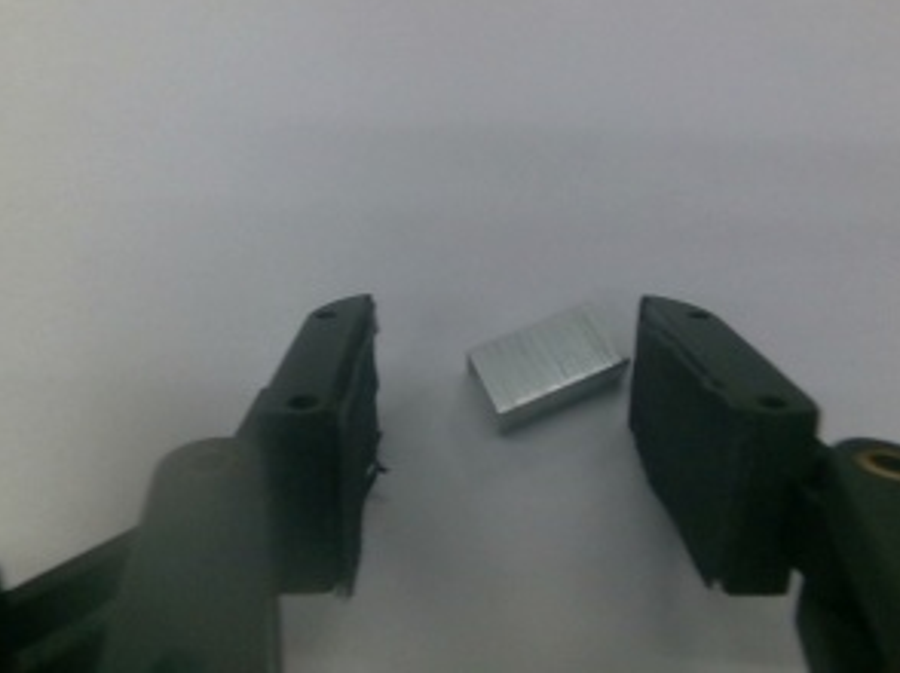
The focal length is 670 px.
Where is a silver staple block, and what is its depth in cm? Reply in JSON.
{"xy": [546, 365], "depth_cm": 10.7}
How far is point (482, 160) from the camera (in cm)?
13.9
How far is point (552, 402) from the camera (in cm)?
10.6
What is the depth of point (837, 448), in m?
0.066
